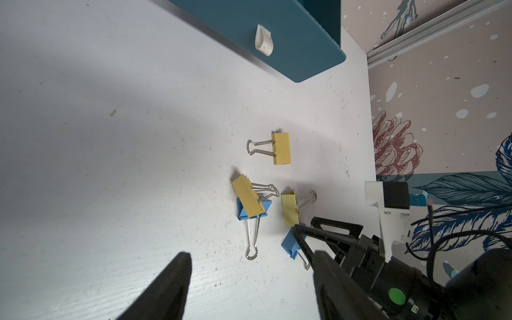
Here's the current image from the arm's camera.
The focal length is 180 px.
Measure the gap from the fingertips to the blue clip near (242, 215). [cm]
Around 15.4 cm to the blue clip near (242, 215).
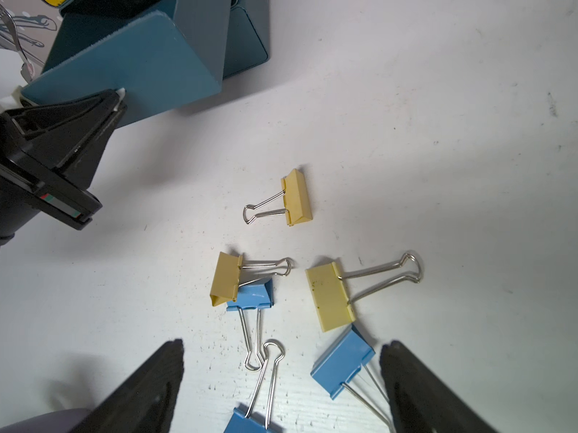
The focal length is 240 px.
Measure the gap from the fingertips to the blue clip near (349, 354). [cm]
Around 13.2 cm to the blue clip near (349, 354).
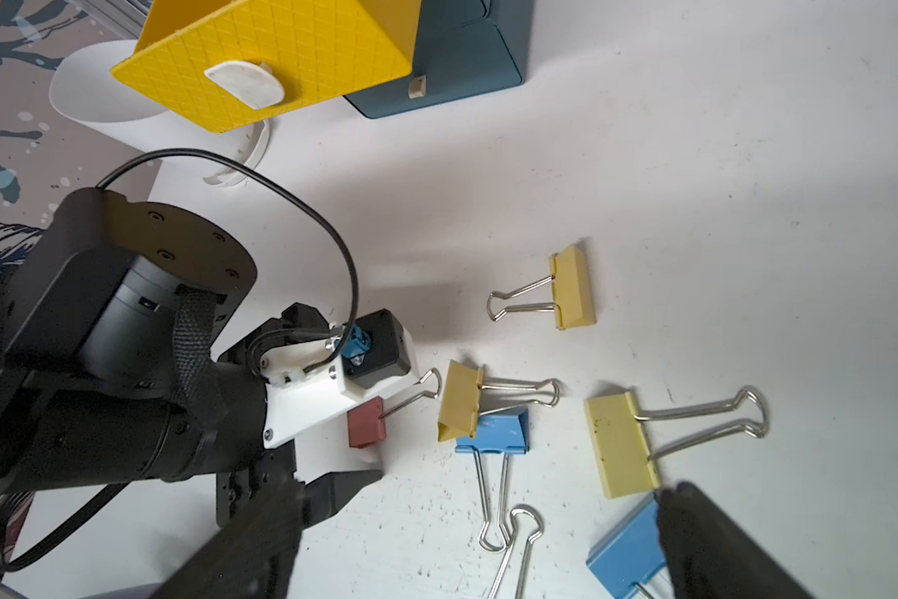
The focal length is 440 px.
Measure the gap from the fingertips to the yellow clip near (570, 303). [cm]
Around 21.6 cm to the yellow clip near (570, 303).
